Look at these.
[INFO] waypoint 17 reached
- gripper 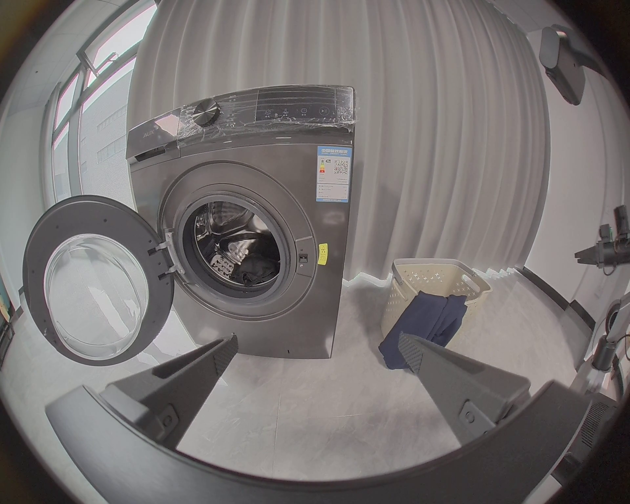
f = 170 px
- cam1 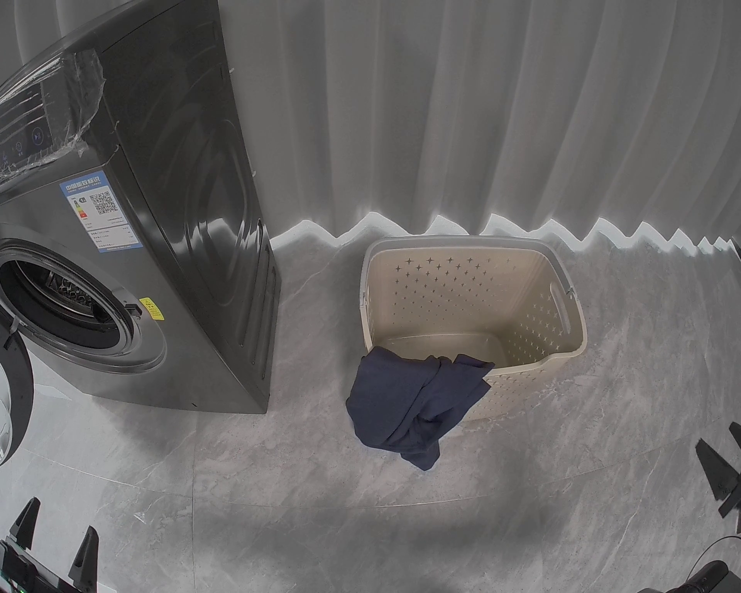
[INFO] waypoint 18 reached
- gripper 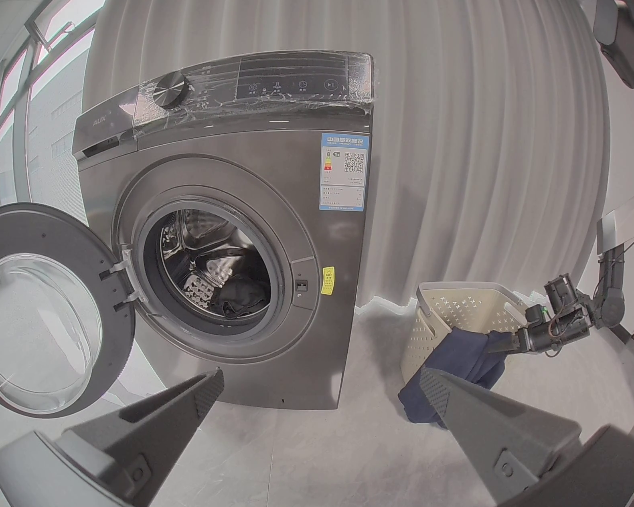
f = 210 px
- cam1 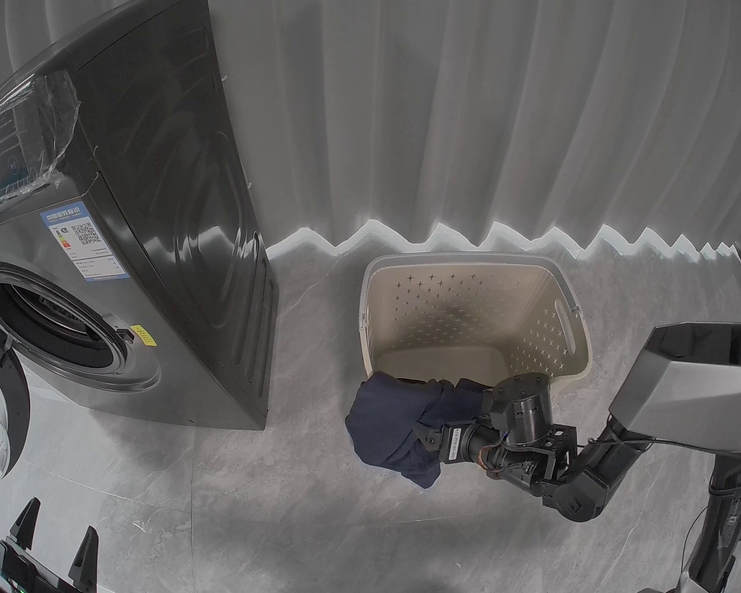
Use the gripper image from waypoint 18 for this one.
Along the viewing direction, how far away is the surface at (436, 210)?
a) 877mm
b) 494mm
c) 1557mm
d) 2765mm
a

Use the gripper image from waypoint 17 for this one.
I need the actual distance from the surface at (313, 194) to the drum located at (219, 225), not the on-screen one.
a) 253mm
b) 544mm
b

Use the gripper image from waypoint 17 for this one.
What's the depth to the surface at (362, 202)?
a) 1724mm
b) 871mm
b

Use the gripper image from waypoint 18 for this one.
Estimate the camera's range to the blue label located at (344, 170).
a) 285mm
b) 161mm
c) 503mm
a

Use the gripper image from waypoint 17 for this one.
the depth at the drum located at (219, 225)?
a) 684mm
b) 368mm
a

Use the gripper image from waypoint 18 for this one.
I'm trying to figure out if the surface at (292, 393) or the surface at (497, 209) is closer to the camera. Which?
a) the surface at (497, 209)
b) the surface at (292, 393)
b

